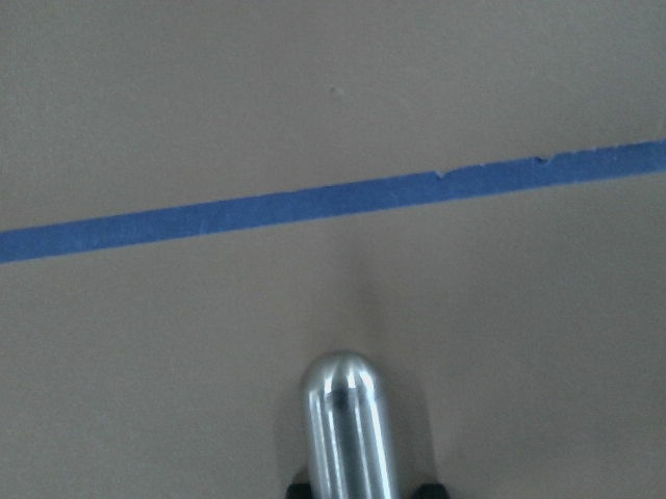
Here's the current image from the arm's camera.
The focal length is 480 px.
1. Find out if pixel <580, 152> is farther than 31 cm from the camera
no
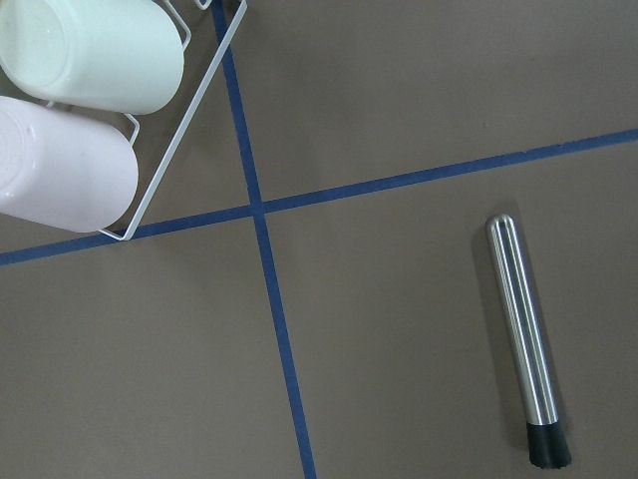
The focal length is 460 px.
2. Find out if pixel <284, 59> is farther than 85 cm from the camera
no
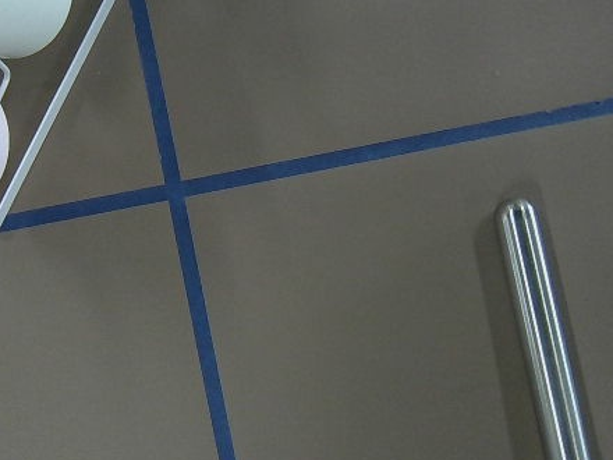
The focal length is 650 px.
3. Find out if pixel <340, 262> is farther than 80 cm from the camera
no
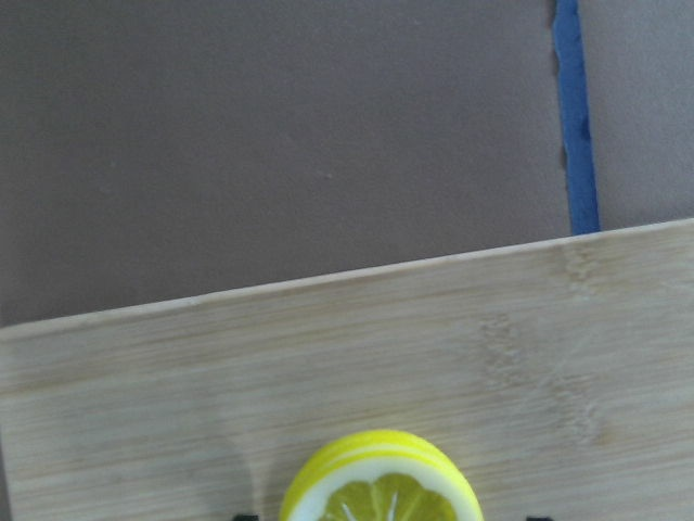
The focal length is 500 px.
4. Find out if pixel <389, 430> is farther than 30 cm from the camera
no
